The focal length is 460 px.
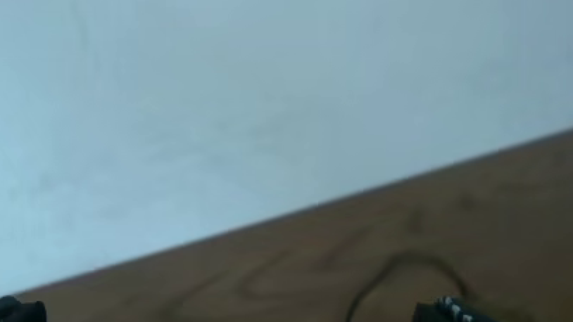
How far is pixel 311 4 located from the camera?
0.501m

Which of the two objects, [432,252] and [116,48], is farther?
[432,252]

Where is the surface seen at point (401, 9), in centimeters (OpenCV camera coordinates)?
(13.2, -17.7, 55.2)

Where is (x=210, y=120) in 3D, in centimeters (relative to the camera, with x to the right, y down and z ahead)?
(-8.8, -4.7, 51.9)

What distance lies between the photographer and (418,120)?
2.147 ft

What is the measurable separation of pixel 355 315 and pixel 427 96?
1.012 ft

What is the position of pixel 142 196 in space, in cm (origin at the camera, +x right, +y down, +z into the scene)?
(-17.3, 4.2, 53.2)

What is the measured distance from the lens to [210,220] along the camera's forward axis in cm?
59.4

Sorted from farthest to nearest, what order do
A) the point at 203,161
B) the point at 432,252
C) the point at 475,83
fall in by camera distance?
1. the point at 475,83
2. the point at 432,252
3. the point at 203,161

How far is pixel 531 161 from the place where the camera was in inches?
28.95

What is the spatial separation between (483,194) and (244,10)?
42.4 cm

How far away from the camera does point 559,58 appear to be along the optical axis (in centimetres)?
70.6

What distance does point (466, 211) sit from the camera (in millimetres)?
642

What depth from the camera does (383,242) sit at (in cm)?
59.4

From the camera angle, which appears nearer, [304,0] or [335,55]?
[304,0]

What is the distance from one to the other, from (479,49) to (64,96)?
0.520 m

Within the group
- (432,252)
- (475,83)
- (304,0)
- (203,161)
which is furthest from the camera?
(475,83)

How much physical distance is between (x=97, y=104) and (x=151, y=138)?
2.78 inches

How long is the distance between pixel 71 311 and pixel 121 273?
0.241 feet

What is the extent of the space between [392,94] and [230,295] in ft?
1.067

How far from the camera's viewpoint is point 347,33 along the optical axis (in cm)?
53.7

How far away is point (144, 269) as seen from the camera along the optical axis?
0.558 metres
